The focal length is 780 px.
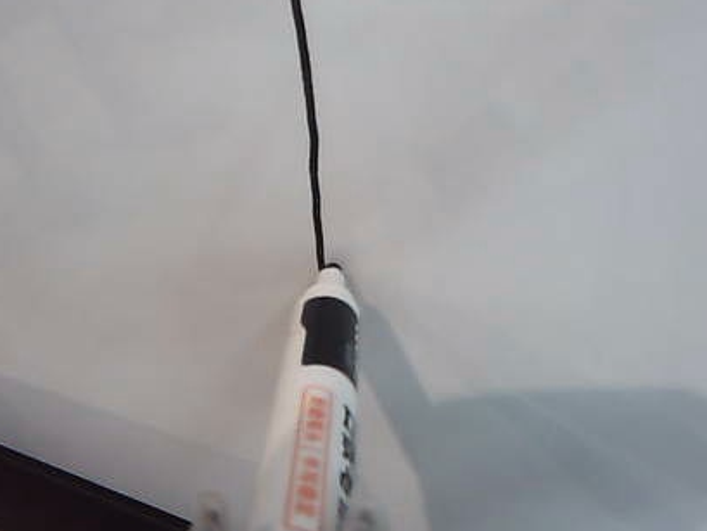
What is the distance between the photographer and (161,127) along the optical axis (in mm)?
195

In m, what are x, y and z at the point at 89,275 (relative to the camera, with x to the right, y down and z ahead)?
(-0.086, 0.003, 0.257)

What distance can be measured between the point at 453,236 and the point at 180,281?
97 mm

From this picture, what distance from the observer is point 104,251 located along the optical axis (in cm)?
24.3

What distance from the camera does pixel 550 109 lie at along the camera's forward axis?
143 mm

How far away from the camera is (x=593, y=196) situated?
15.0cm

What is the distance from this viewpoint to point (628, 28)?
0.13 m

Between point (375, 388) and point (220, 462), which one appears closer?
point (375, 388)

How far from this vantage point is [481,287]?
0.18m

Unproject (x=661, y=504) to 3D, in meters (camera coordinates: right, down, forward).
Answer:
(0.076, 0.059, 0.197)

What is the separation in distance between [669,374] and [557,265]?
3.4cm

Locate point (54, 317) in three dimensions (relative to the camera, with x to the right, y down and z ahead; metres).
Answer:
(-0.108, 0.019, 0.287)

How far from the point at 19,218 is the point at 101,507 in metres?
0.17

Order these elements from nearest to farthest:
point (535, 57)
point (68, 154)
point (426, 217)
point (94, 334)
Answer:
point (535, 57) < point (426, 217) < point (68, 154) < point (94, 334)

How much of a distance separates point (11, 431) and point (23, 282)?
0.441ft

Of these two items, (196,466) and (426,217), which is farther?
(196,466)

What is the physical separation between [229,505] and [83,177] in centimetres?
15.5

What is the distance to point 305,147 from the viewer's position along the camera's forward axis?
0.581ft

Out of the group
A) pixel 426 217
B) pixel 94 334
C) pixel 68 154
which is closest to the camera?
pixel 426 217

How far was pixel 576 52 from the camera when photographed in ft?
0.44

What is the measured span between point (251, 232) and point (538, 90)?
9.1 centimetres

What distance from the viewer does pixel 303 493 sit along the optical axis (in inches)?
4.21

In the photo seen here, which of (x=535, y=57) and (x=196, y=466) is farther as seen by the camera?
(x=196, y=466)
